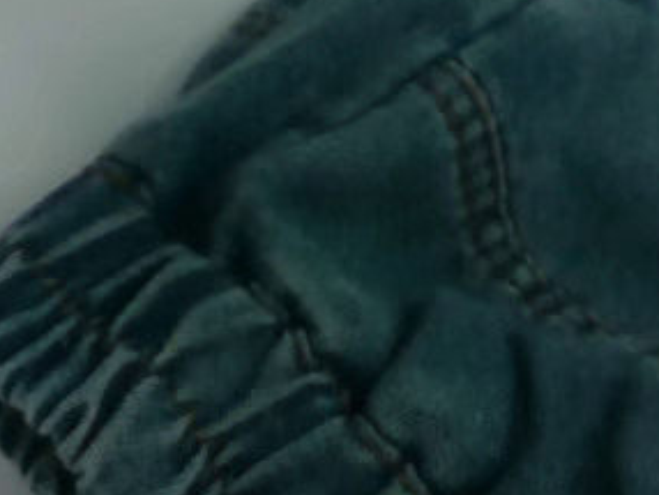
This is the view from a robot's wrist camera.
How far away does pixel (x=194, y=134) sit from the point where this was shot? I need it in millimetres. 238 mm
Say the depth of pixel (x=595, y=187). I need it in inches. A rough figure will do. 10 in
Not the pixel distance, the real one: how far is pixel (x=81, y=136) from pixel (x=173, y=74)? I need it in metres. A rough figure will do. 0.02 m
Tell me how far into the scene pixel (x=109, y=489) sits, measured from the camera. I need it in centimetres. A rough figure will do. 20 cm
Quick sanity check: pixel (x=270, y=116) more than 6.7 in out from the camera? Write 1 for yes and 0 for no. 1
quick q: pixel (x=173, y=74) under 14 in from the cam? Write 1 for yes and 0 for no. 1
